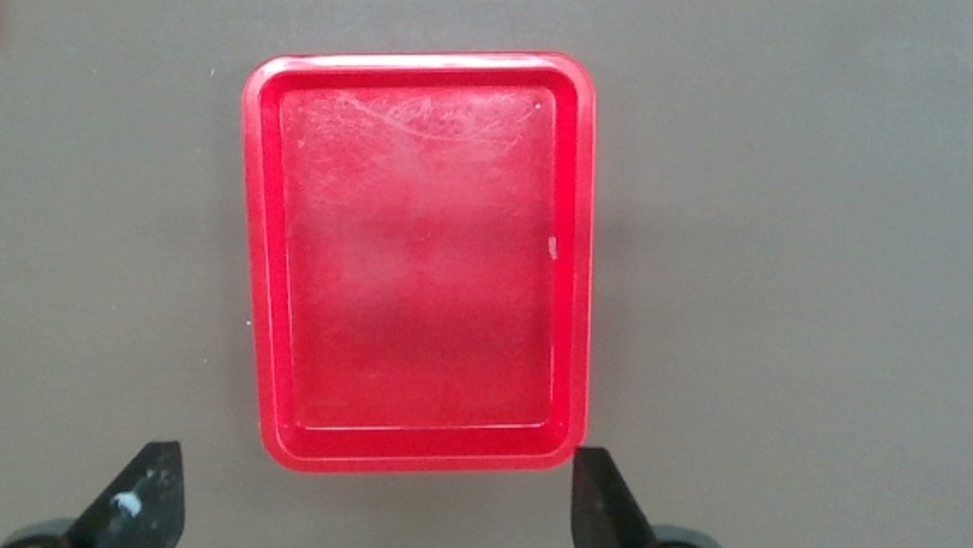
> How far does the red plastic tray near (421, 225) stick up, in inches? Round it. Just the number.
1
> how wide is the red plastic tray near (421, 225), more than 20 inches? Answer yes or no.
no
